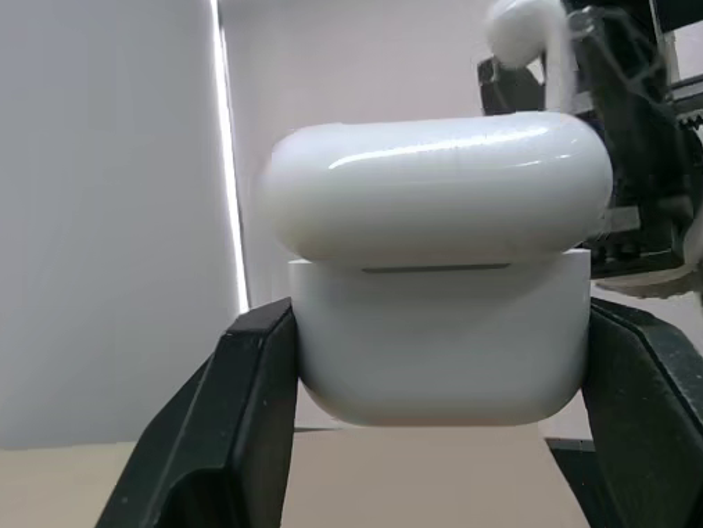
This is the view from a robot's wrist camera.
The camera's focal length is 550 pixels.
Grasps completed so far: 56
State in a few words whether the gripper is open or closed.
Partly open, around a white case

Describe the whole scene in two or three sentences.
Two dark gripper fingers hold a glossy white earbud-style case with its lid open. Behind it at the upper right, a white earbud appears to be held near some black mechanical parts. The background is pale grey with a bright vertical strip of light, above a beige surface.

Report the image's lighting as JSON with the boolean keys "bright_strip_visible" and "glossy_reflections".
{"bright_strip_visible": true, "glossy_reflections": true}

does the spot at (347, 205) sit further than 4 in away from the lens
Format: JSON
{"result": false}

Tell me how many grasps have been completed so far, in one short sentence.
So far, 56 grasps have been completed.

